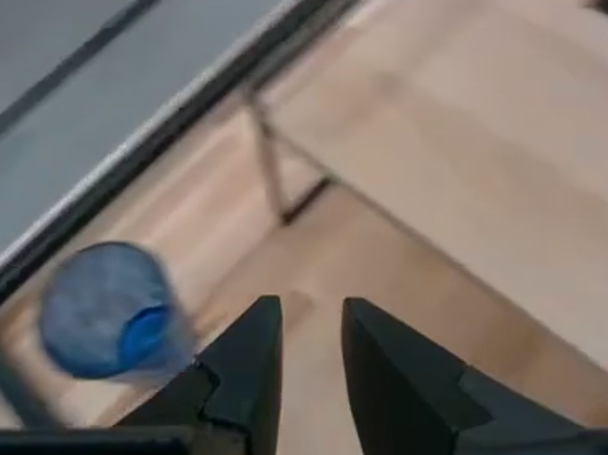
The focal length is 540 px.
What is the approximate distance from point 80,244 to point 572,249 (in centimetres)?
38.9

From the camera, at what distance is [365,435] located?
8.7cm

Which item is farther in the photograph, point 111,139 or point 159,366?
point 111,139

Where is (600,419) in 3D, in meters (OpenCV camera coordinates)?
(0.206, 0.134, 0.387)

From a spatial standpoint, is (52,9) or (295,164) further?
(52,9)

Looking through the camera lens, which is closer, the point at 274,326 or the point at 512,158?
the point at 274,326

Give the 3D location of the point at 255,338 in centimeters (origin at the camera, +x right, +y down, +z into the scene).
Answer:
(-0.8, 1.7, 8.3)

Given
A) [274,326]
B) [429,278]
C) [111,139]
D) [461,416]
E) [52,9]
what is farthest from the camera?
[52,9]

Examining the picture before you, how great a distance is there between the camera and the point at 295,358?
1.370 ft

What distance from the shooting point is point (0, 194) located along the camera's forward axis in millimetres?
1458

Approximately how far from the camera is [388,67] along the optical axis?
0.35 m

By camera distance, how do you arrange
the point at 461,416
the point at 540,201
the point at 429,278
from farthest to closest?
1. the point at 429,278
2. the point at 540,201
3. the point at 461,416

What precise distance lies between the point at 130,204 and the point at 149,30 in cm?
139.2

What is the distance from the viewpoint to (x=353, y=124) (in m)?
0.33

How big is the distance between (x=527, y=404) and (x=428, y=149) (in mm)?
264

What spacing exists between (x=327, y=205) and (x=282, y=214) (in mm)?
40

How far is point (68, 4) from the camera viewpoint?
178.1cm

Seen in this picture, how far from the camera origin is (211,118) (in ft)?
1.71

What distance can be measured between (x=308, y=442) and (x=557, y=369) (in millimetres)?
188

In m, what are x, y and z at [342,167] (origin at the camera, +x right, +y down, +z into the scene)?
(0.022, -0.035, 0.316)

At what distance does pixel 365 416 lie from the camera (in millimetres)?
87

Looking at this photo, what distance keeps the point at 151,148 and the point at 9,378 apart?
233mm

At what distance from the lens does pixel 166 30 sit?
1.69 metres
